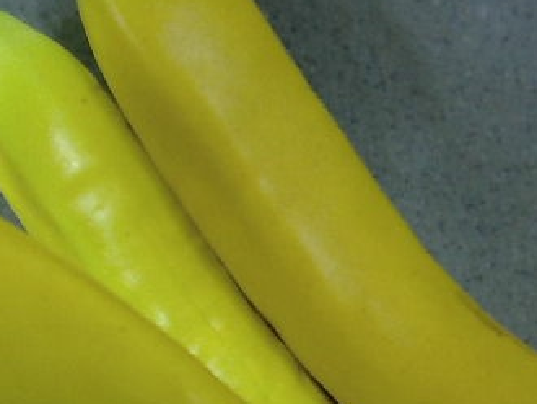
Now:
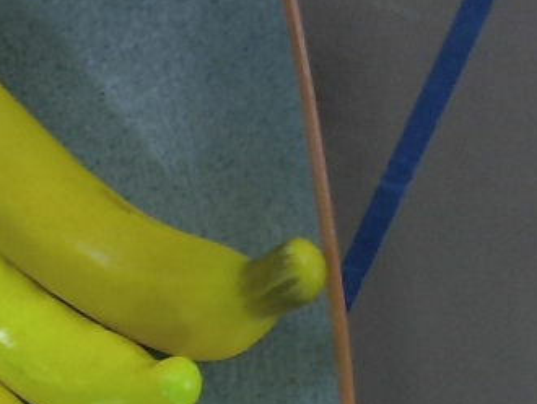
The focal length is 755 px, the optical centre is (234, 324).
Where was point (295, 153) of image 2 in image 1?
out of view
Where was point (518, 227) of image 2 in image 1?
out of view
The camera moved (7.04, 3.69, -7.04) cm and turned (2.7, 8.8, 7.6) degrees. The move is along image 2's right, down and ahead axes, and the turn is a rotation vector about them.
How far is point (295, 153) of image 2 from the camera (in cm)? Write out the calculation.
Same point in image 1: out of view, so can't triangulate
Estimated depth ~ 22.9 cm
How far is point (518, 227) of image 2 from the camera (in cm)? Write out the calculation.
Same point in image 1: out of view, so can't triangulate
Estimated depth ~ 27.5 cm
